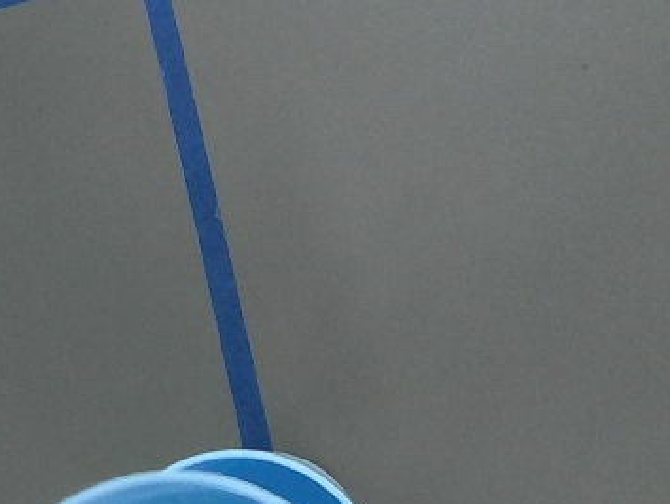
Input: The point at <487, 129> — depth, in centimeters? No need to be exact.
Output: 31 cm
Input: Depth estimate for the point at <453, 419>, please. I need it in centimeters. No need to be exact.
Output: 30 cm
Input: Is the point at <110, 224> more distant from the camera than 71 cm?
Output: No
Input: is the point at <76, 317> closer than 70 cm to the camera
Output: Yes
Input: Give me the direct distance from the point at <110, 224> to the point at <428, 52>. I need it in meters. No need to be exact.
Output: 0.13 m
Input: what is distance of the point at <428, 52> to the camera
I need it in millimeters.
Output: 316 mm
